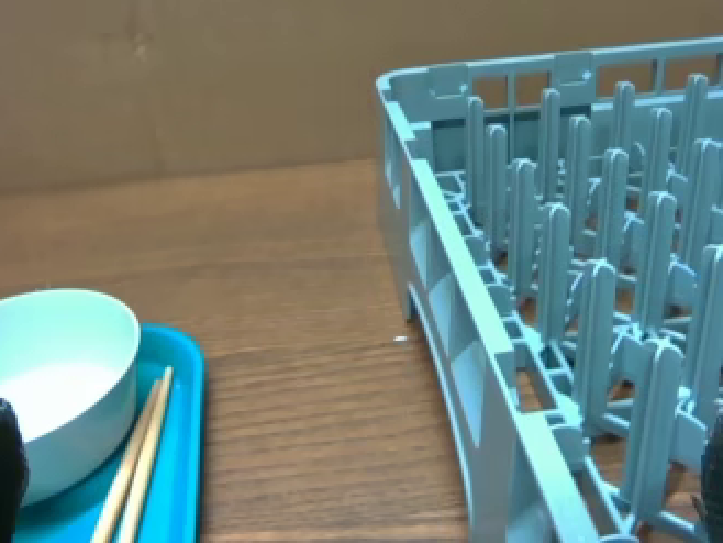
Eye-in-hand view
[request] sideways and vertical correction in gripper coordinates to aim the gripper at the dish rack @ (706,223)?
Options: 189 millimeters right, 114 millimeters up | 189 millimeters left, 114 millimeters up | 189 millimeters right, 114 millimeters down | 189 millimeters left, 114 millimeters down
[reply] 189 millimeters right, 114 millimeters down
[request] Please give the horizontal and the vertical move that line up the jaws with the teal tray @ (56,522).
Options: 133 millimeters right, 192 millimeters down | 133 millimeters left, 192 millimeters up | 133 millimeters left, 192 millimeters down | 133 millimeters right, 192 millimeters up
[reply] 133 millimeters left, 192 millimeters down
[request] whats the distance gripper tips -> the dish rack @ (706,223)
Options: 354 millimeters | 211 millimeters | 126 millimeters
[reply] 354 millimeters
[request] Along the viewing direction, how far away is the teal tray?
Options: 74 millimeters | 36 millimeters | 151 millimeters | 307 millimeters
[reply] 307 millimeters
